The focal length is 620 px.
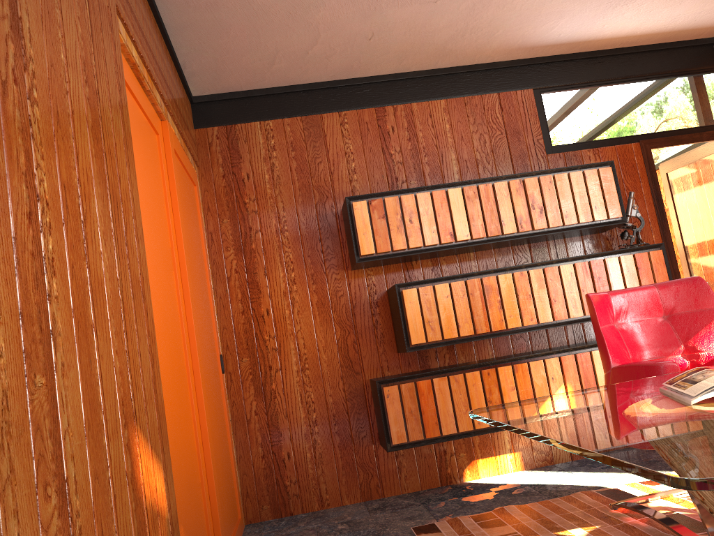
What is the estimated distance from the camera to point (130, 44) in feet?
7.45

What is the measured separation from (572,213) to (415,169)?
0.99 meters

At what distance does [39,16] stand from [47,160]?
1.06 ft

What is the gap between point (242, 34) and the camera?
10.6 feet

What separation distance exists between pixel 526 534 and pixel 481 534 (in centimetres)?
20

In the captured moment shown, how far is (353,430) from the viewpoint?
3663mm

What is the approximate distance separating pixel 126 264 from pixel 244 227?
2114 mm

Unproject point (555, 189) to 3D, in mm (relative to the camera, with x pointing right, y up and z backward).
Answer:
(1185, 469, -3694)

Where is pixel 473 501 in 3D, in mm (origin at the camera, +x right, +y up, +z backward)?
(608, -1222, -3240)

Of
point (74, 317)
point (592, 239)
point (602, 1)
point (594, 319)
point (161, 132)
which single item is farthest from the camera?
point (592, 239)

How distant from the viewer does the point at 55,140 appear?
1.26 meters

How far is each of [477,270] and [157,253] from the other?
212cm

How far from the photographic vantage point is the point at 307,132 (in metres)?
3.90

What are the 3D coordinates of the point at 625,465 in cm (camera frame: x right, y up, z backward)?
(43, -32, -100)

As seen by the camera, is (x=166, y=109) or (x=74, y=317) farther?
(x=166, y=109)

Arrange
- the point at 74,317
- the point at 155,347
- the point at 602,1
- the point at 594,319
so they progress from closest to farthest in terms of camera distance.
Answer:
the point at 74,317, the point at 155,347, the point at 594,319, the point at 602,1

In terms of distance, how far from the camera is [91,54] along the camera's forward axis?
5.38ft

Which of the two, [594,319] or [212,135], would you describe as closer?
[594,319]

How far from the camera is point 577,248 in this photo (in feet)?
13.0

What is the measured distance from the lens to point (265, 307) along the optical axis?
12.2 ft

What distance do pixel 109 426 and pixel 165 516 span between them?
1.62 feet

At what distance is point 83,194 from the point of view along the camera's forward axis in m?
1.39
